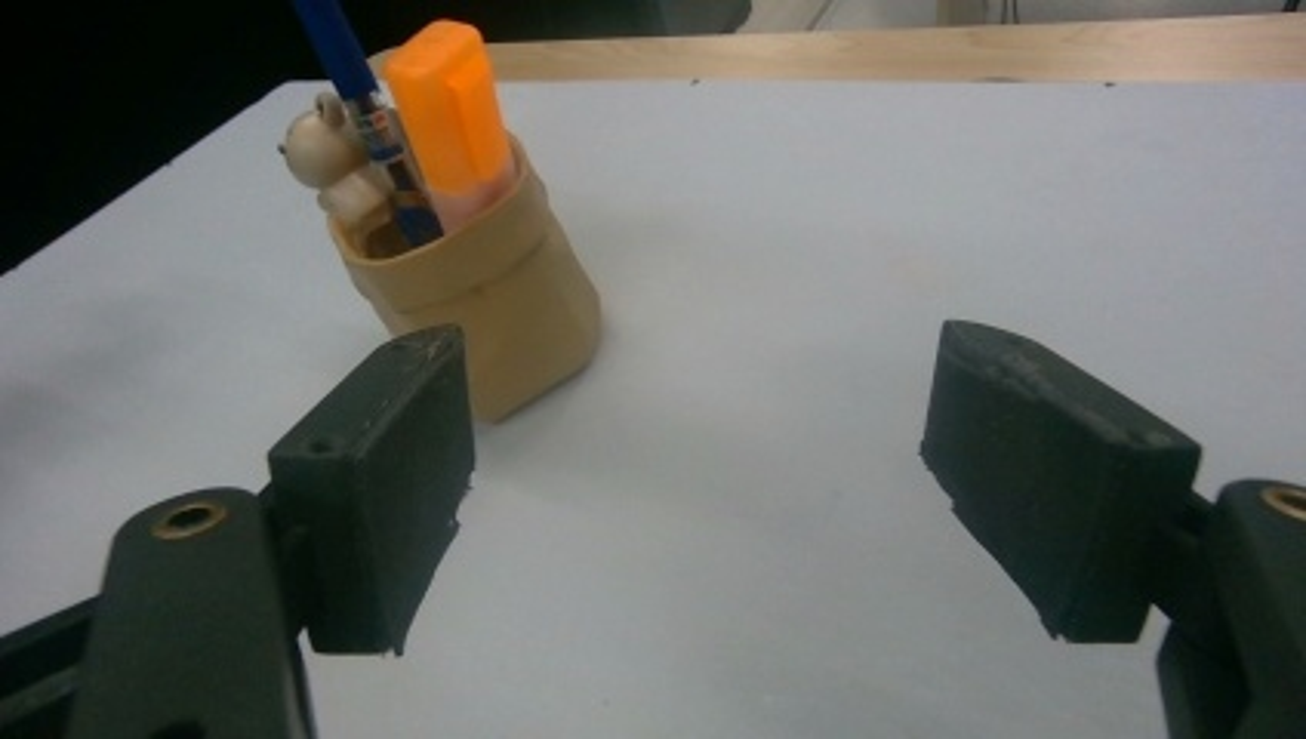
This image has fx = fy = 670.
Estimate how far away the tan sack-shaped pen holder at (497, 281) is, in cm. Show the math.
Physical size: about 6.2 cm
Opposite edges: (391, 331), (567, 243)
Size in the image = sqrt((567 - 391)^2 + (331 - 243)^2) = 197 px
Distance = focal length * physical size / size in the image = 670 * 6.2 / 197 = 21.1 cm
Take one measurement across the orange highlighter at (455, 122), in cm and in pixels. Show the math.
Physical size: about 2.6 cm
Opposite edges: (408, 140), (497, 106)
Size in the image = sqrt((497 - 408)^2 + (140 - 106)^2) = 95 px
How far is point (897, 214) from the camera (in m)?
0.264
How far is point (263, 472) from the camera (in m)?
0.254
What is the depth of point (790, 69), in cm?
40.9
